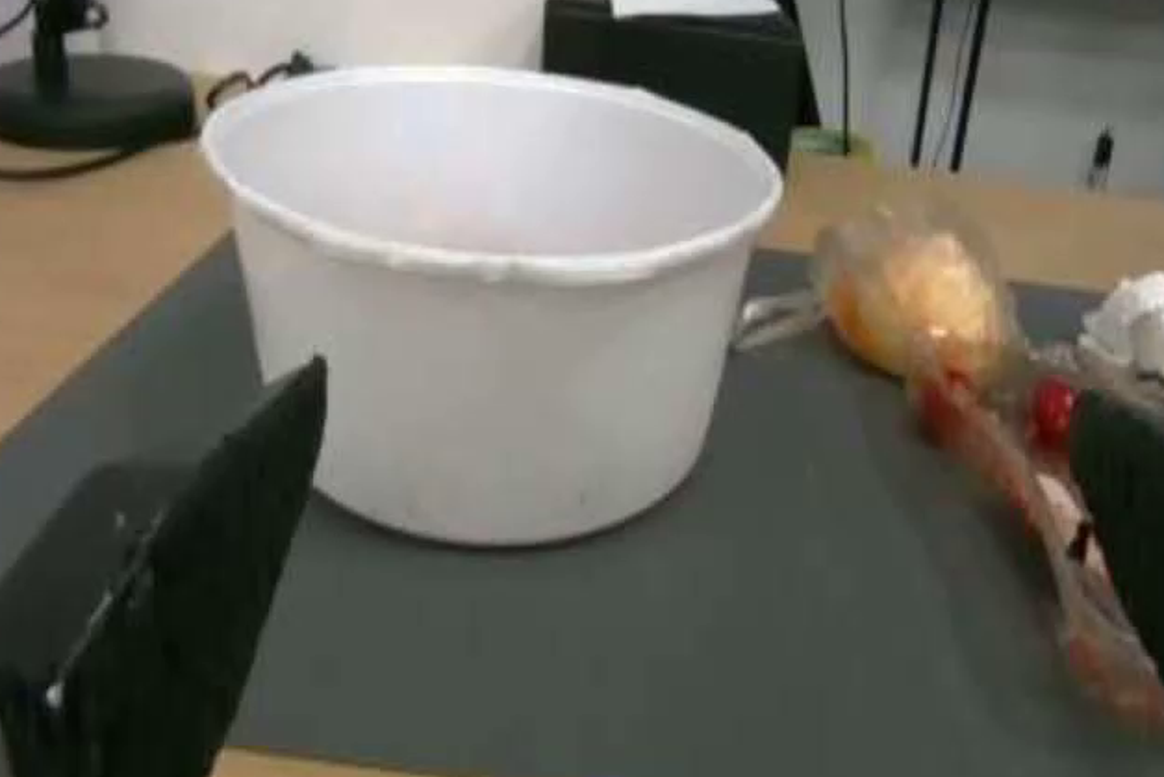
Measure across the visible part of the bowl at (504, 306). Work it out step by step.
True size ≈ 17.4 cm
Edges: (249, 306), (738, 306)
Size in the image = 738 - 249 = 489 px
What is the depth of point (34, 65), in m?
0.66
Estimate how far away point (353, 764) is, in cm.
24.4
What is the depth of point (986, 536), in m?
0.36
